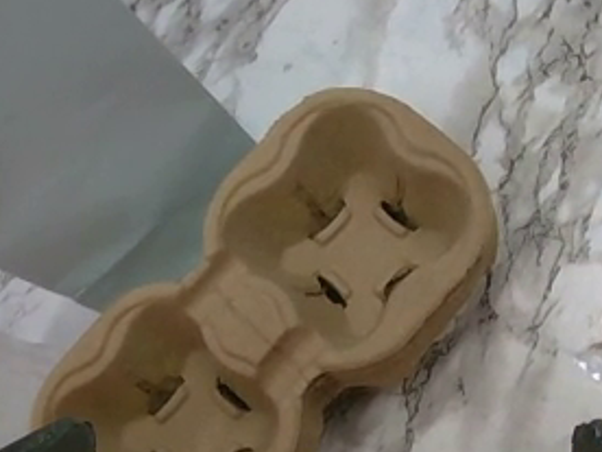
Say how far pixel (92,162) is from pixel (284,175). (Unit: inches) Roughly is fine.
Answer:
About 3 in.
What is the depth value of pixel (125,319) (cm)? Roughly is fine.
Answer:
Maybe 36 cm.
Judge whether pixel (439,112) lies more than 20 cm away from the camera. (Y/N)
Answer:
Y.
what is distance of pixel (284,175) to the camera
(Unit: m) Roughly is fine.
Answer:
0.36 m.
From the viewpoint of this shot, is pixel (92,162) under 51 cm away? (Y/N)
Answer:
Y.
